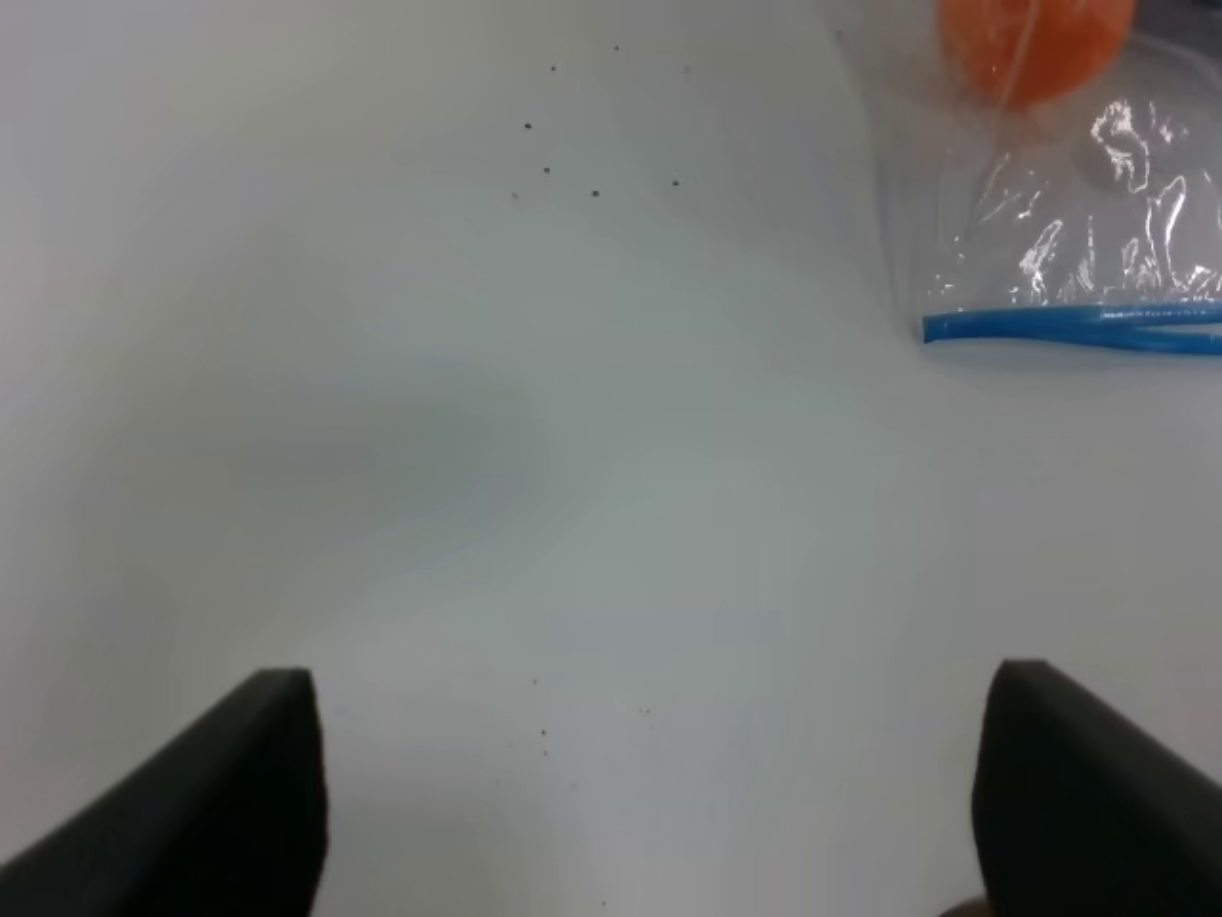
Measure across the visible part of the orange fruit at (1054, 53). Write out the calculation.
Real span ≈ 7.7 cm
Endpoints: (946, 53), (1116, 53)
Span in the image = 1116 − 946 = 170 px
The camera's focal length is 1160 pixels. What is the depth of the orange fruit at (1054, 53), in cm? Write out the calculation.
Distance = focal length × real span ÷ span in the image = 1160 × 7.7 ÷ 170 = 52.5 cm
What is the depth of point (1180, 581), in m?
0.40
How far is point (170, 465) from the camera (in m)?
0.43
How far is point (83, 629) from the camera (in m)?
0.39
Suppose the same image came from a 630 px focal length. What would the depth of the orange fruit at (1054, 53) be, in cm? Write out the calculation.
Distance = focal length × real span ÷ span in the image = 630 × 7.7 ÷ 170 = 28.5 cm
